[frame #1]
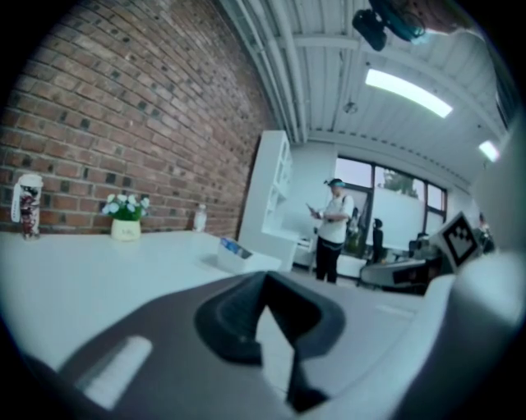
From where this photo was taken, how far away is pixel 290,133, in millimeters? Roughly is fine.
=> 2104mm from the camera.
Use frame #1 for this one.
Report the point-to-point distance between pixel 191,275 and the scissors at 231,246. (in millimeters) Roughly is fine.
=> I'd say 156mm.
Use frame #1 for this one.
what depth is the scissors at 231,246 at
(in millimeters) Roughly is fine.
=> Looks like 396mm.
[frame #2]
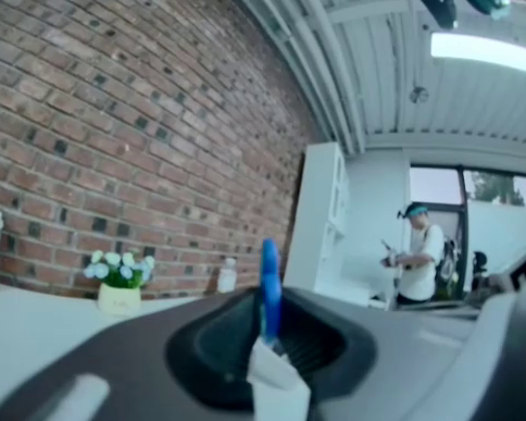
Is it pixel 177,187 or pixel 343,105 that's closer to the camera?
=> Looks like pixel 177,187.
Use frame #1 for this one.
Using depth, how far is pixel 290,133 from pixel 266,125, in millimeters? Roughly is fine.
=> Around 823mm, point to point.
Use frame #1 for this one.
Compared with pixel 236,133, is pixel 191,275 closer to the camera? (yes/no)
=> yes
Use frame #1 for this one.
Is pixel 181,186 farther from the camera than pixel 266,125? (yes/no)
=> no
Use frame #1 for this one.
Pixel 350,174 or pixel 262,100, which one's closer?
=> pixel 262,100
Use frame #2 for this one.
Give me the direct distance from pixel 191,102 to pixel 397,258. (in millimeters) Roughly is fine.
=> I get 1769mm.
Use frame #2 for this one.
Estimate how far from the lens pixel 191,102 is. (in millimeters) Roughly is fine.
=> About 562mm from the camera.
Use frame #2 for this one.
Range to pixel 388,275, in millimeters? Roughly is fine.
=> Close to 1652mm.
